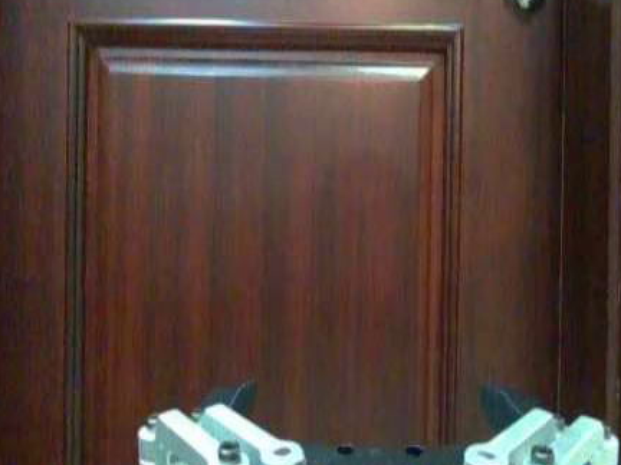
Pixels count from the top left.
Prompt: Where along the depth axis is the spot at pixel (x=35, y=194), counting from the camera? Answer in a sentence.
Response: The depth of the spot at pixel (x=35, y=194) is 54.8 centimetres.

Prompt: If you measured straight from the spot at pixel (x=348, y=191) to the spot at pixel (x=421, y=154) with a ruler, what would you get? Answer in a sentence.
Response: The Euclidean distance from the spot at pixel (x=348, y=191) to the spot at pixel (x=421, y=154) measures 8.9 centimetres.

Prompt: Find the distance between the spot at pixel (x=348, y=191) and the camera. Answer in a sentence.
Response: The spot at pixel (x=348, y=191) is at a depth of 52.8 centimetres.

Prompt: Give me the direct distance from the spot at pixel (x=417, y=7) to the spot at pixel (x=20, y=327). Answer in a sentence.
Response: The segment joining the spot at pixel (x=417, y=7) and the spot at pixel (x=20, y=327) has a length of 52.5 centimetres.

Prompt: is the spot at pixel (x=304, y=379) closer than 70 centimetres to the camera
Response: Yes.

